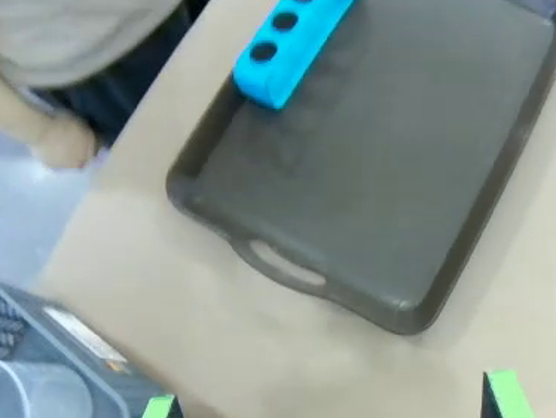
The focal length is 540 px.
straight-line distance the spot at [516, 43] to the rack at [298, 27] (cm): 23
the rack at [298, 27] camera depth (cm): 50
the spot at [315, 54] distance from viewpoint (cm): 55
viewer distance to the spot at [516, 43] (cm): 51
